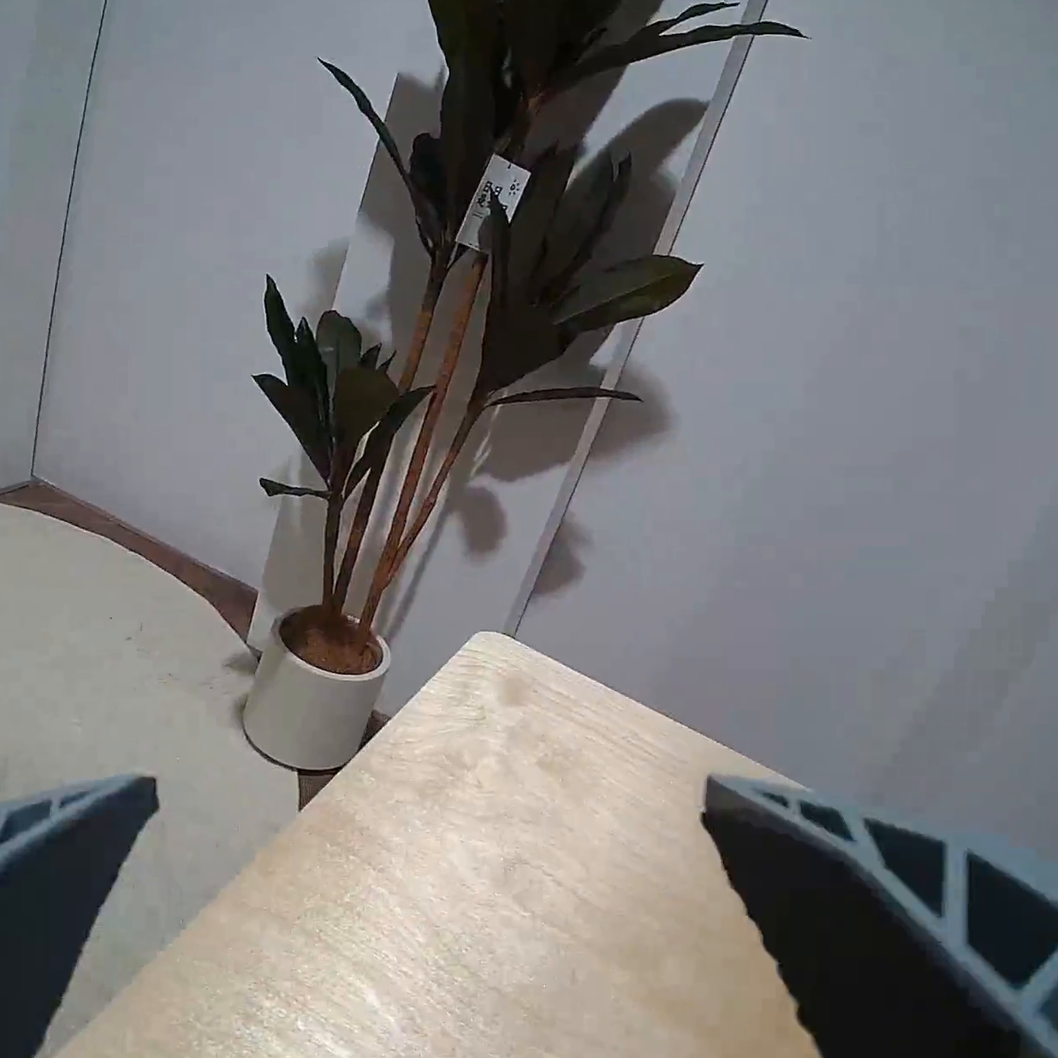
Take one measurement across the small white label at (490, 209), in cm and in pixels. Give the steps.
True size ≈ 12.1 cm
Edge pixels: (472, 248), (512, 164)
Size in pixels = √((512 - 472)² + (248 - 164)²) = 93 px
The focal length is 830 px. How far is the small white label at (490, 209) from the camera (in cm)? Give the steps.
Depth = focal length × true size / size in pixels = 830 × 12.1 / 93 = 108.0 cm
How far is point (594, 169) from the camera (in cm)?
116.8
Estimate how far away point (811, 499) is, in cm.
143.9
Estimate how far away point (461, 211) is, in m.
1.10
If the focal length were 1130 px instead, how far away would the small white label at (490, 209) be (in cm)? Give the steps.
Depth = focal length × true size / size in pixels = 1130 × 12.1 / 93 = 147.0 cm
